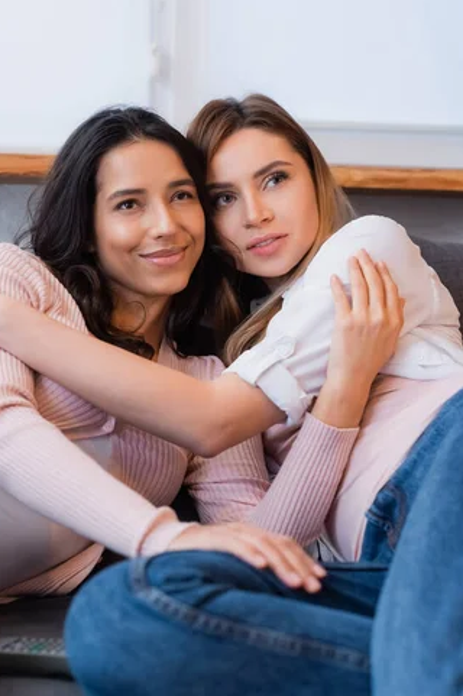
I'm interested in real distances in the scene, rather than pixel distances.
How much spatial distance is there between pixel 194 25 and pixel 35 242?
2.87ft

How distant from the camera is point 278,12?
2143 mm

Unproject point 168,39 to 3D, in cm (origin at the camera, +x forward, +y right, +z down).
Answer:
(212, -15, -72)

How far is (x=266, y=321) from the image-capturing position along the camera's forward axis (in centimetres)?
150

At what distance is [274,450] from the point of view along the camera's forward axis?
1.49 m

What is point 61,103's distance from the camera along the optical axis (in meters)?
2.07

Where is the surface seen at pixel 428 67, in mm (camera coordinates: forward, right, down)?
(2221, 482, -686)

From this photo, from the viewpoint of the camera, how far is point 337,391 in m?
1.22

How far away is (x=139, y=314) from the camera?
1.52 metres

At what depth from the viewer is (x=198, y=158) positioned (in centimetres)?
154

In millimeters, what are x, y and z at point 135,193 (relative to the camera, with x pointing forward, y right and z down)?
(1423, -151, -243)

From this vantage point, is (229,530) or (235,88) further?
(235,88)

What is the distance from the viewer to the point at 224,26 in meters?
2.14

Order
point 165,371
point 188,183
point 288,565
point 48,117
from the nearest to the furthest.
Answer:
point 288,565
point 165,371
point 188,183
point 48,117

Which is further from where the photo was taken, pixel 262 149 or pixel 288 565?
pixel 262 149

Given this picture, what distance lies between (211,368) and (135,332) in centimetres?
14

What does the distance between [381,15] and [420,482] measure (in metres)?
1.46

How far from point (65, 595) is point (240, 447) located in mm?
351

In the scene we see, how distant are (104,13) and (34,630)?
4.82ft

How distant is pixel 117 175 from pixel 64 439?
52 centimetres

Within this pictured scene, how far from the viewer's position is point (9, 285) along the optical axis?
1277 millimetres

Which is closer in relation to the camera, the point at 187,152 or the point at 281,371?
the point at 281,371

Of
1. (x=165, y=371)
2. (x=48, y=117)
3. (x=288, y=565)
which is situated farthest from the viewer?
(x=48, y=117)
